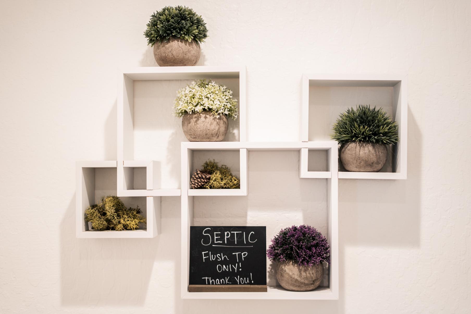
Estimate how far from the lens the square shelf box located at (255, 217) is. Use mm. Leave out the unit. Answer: 937
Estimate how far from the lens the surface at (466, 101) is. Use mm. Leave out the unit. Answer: 929
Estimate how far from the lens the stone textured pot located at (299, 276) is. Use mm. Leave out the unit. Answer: 849
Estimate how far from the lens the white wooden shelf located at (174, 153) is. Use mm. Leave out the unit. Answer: 952
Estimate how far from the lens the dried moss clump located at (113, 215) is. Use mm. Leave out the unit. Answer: 887
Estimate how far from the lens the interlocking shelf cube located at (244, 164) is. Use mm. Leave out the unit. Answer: 855
